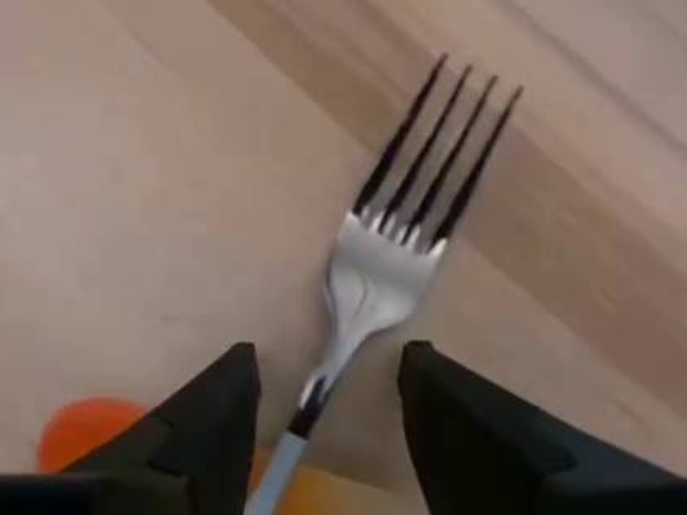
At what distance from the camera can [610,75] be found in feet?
0.423

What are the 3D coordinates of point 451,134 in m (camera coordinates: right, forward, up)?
(0.023, 0.122, 0.027)

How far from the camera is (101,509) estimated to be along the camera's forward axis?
0.033 m

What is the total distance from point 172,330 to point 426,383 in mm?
52

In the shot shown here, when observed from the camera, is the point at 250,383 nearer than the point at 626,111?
Yes

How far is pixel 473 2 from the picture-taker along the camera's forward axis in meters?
0.129

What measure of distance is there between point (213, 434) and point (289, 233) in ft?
0.185

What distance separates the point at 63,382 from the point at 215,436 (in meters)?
0.056

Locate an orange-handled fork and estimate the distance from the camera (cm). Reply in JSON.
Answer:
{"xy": [372, 284], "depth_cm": 11.4}

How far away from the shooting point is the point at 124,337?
0.107 m

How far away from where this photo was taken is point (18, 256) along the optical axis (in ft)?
0.352

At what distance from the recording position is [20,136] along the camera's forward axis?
0.112 meters

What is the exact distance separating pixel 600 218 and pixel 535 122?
25mm

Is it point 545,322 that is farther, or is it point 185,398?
point 545,322

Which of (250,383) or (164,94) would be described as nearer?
(250,383)

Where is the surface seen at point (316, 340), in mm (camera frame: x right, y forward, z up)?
(-6, 111, -17)

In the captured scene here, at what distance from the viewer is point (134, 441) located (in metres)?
0.062

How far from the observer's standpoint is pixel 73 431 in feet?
0.333
